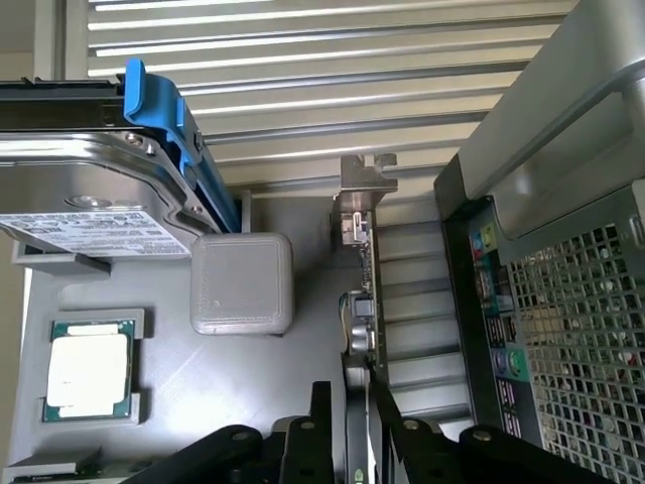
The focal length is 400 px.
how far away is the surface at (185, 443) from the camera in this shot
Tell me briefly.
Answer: That's 22.4 cm.
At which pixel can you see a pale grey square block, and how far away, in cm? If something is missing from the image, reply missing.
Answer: (242, 282), 10.7 cm
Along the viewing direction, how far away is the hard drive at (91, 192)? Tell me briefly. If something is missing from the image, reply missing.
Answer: It's roughly 13.1 cm from the lens.
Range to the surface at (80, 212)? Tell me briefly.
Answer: It's about 15.0 cm away.
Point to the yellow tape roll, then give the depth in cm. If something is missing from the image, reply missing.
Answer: missing
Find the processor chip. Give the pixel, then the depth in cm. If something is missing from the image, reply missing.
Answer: (89, 367), 21.9 cm
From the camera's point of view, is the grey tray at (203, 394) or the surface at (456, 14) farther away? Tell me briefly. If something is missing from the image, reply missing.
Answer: I'd go with the surface at (456, 14).
